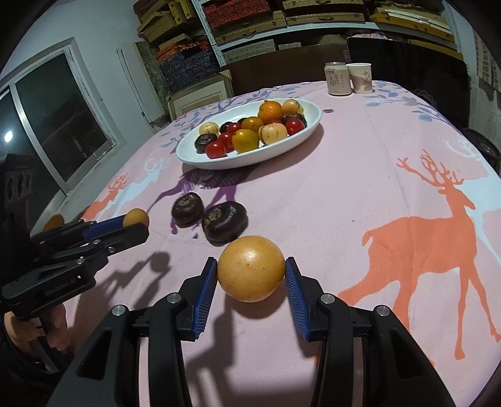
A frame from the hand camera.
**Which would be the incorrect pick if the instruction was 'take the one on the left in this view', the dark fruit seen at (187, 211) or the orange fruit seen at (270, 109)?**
The orange fruit.

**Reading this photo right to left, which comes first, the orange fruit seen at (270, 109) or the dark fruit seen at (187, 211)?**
The orange fruit.

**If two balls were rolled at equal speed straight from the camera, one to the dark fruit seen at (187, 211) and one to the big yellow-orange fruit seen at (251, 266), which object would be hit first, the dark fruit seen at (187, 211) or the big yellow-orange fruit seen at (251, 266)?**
The big yellow-orange fruit.

